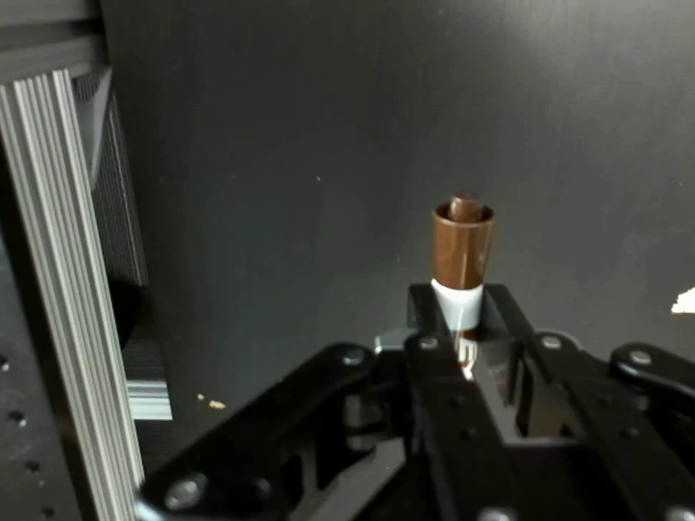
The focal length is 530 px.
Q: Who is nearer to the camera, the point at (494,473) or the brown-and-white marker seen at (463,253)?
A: point at (494,473)
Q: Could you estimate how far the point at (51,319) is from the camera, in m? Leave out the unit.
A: 0.193
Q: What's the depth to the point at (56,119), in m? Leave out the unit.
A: 0.195
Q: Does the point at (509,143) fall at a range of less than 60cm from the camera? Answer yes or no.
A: Yes.
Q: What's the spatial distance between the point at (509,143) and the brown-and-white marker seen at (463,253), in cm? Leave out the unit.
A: 10.7
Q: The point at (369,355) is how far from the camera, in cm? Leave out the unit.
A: 12.3
